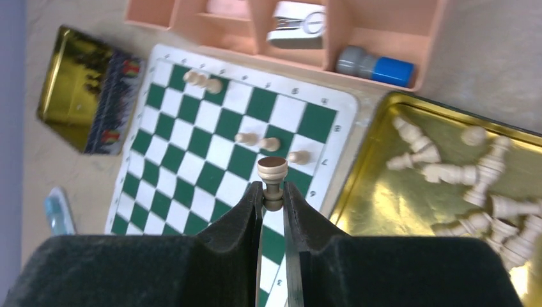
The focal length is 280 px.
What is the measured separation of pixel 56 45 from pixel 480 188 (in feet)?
2.04

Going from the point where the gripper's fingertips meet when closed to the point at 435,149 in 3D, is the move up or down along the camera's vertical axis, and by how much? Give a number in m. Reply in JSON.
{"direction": "up", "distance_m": 0.023}

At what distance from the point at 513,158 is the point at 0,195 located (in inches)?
34.71

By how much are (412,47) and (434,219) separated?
158 mm

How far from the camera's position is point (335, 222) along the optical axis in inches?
11.05

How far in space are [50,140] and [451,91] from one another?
0.70 meters

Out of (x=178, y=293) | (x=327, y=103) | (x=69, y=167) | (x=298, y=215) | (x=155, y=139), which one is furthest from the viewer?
(x=69, y=167)

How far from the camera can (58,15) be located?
22.45 inches

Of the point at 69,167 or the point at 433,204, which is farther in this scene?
the point at 69,167

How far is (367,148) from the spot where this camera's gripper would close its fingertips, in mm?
145

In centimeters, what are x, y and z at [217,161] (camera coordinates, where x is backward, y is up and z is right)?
(-36.0, -0.4, -7.6)

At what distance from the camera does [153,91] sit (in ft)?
1.39

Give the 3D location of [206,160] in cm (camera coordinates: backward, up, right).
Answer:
(-36.9, -0.3, -9.3)

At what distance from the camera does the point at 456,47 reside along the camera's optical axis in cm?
24.2

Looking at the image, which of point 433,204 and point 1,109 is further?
point 1,109

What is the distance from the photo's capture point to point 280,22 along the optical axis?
271 mm

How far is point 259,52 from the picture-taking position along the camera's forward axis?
29.2cm

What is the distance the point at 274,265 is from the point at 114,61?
35.1 cm

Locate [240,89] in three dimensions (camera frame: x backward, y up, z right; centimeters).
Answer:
(-34.7, 8.6, -4.4)

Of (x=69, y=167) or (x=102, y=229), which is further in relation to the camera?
(x=69, y=167)

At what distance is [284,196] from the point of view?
123 millimetres

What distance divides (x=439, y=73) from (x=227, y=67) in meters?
0.24

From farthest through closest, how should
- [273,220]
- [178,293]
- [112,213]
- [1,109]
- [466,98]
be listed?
1. [1,109]
2. [112,213]
3. [273,220]
4. [466,98]
5. [178,293]

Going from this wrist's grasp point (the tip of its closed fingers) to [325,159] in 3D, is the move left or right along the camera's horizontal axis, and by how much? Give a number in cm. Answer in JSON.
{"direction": "right", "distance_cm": 5.4}

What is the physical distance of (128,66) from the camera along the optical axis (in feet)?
1.34

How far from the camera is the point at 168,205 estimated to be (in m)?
0.40

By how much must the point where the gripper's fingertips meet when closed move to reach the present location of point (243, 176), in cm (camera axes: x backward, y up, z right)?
(-19.1, -0.8, -3.8)
